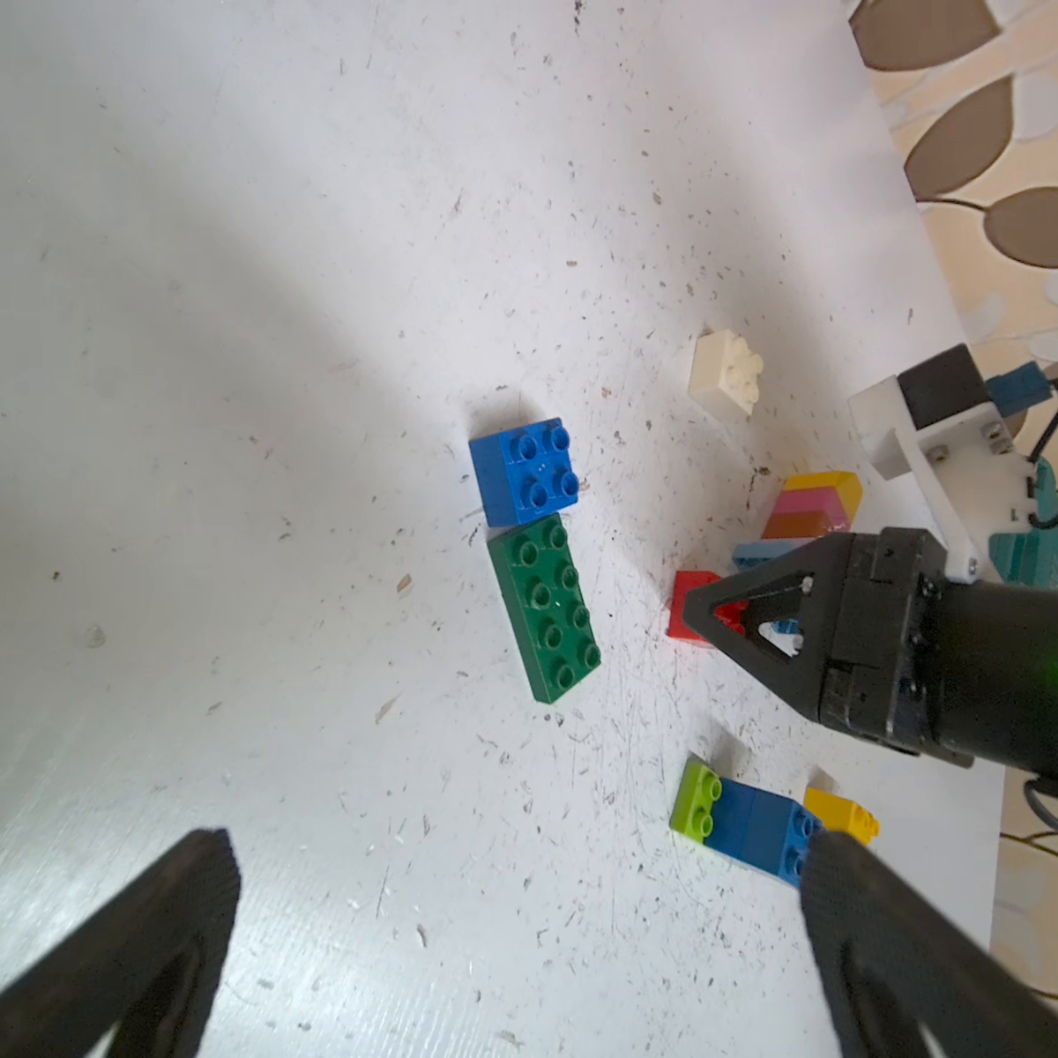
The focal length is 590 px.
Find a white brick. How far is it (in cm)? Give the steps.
Location: (728, 373)
Opposite edges: (692, 369), (756, 381)
Apparent span = sqrt((756 - 692)^2 + (381 - 369)^2) = 65 px
Real span ≈ 3.5 cm
Distance from the camera = focal length * real span / apparent span = 590 * 3.5 / 65 = 31.8 cm
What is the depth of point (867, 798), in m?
0.423
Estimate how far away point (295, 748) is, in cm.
17.4
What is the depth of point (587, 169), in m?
0.265
